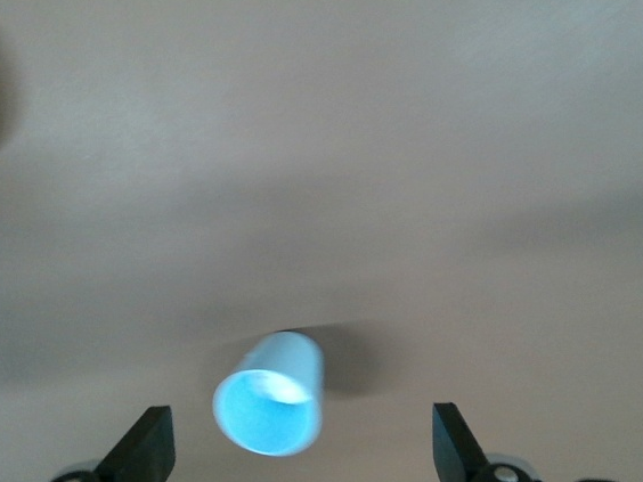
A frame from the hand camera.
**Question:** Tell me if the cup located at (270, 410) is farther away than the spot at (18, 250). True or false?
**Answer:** False.

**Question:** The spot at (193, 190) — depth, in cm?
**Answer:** Approximately 36.7 cm.

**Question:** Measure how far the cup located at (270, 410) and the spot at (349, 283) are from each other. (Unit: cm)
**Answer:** Roughly 12.0 cm in a straight line.

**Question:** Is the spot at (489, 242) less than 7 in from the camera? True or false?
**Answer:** False.

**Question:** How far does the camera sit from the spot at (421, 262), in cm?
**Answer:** Roughly 35.9 cm.

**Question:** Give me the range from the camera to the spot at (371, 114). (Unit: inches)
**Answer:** Its depth is about 13.1 in.

